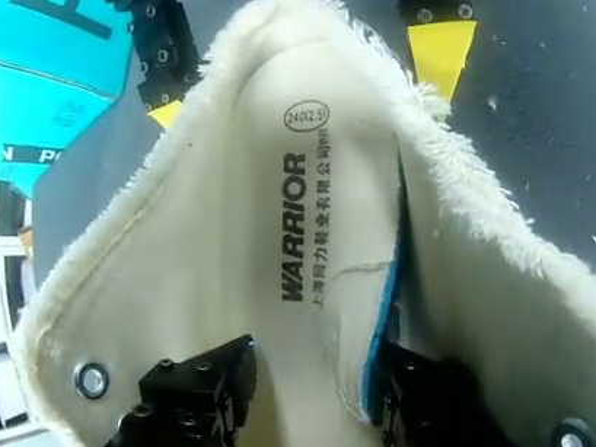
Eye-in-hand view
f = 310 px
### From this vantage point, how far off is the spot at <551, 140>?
around 8.3 cm

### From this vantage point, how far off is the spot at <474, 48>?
around 9.6 cm

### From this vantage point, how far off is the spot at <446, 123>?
around 10.1 cm

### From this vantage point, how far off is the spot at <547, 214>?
around 8.5 cm

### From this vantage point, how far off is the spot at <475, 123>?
around 9.7 cm

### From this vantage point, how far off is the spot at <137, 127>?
around 18.8 cm

